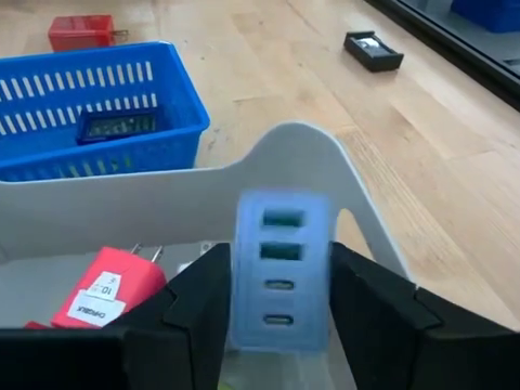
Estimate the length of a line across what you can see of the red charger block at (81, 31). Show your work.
Physical size: about 5.9 cm
Endpoints: (48, 35), (113, 28)
Size in the image = sqrt((113 - 48)^2 + (35 - 28)^2) = 65 px
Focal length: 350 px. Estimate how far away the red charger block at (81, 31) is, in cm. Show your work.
Distance = focal length * physical size / size in the image = 350 * 5.9 / 65 = 31.8 cm
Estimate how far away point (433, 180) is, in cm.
24.8
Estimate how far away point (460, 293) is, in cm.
18.9
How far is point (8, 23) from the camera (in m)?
0.392
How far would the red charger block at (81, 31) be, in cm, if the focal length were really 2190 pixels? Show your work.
Distance = focal length * physical size / size in the image = 2190 * 5.9 / 65 = 198.8 cm
